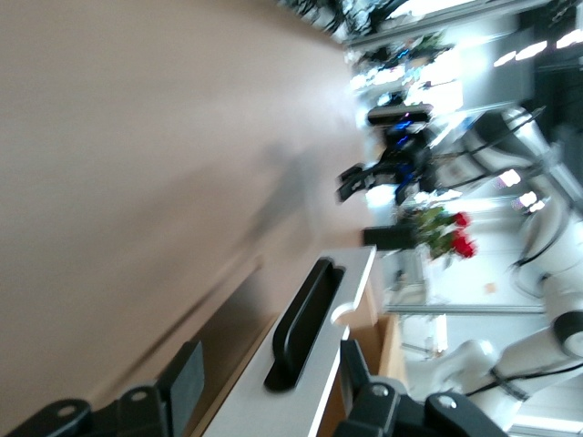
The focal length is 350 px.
* **the point at (539,186) camera depth (cm):** 63.1
* **handle pixel:** (301,320)
* **the point at (296,222) vs the point at (311,417) farther:** point at (296,222)
